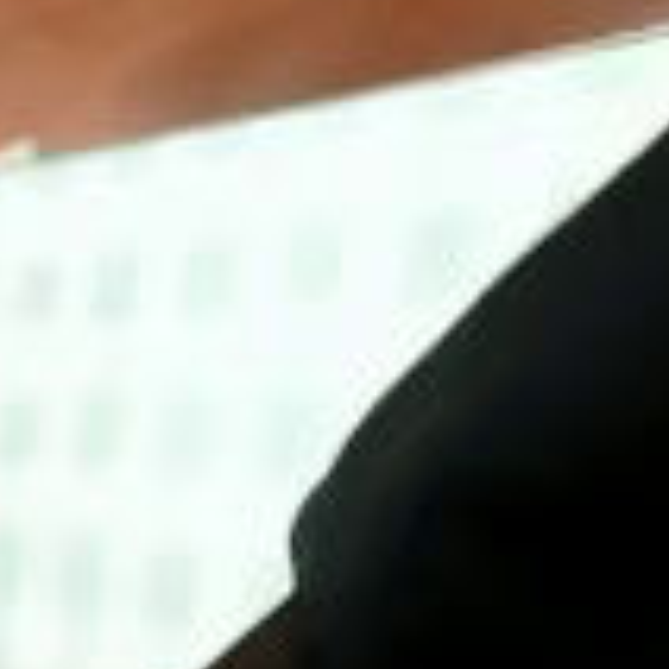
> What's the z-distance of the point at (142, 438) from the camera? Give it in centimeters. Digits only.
76.1
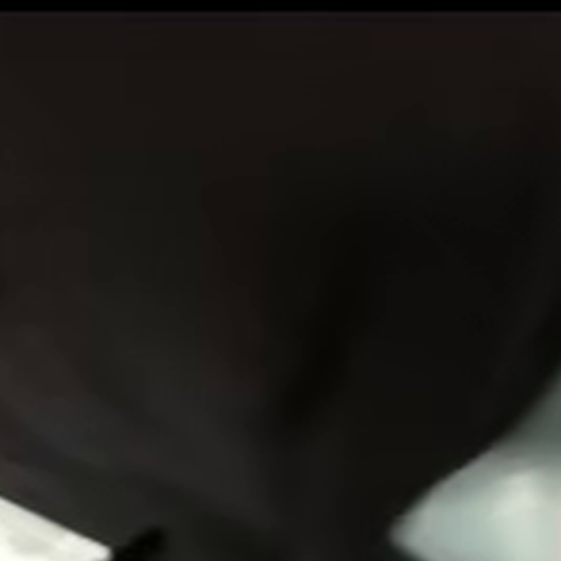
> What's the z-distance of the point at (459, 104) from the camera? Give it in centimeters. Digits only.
10.1
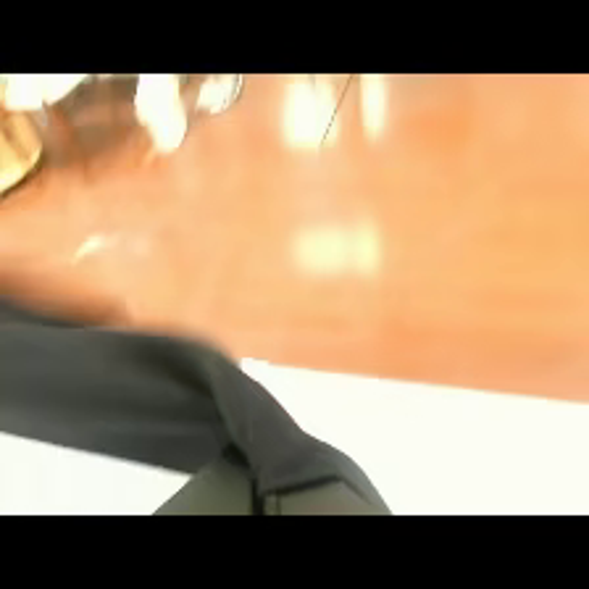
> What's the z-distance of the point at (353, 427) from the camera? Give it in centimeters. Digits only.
77.7
